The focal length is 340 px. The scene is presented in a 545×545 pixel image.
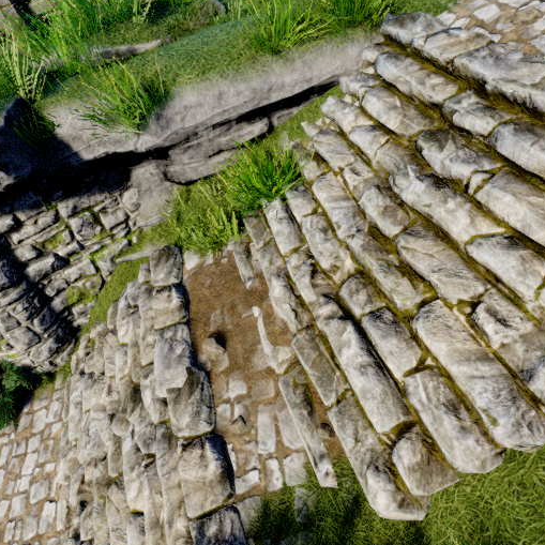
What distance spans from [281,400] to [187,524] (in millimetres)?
1476

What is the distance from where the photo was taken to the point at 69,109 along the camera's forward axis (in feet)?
15.6

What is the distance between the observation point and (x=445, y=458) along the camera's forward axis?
8.75 ft

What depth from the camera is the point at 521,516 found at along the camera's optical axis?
2.29 m

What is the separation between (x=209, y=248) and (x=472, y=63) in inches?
142

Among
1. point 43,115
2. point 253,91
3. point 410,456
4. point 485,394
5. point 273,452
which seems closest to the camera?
point 485,394

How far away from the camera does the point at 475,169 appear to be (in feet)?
10.1

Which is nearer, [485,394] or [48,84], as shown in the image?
[485,394]

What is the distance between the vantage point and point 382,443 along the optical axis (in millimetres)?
2928

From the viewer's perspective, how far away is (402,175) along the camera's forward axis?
3.54 meters

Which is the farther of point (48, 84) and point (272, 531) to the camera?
point (48, 84)

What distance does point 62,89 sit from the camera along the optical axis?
4.91m

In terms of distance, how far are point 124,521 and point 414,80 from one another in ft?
19.7

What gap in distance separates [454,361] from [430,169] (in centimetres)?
188

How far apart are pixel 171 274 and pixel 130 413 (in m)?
2.04

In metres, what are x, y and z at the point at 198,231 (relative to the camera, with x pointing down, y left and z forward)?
(-0.65, 1.21, 5.50)

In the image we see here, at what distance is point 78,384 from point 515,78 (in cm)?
713

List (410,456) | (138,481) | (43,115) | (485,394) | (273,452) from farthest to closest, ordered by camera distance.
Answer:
(43,115), (138,481), (273,452), (410,456), (485,394)

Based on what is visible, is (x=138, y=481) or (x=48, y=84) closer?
(x=138, y=481)

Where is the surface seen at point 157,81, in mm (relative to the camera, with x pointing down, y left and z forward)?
(-2396, 1455, 4272)

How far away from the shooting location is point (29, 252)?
5.64 metres

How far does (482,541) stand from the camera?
2411 millimetres

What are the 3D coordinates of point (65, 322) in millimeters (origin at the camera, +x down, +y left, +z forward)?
(1015, 4168, 6616)
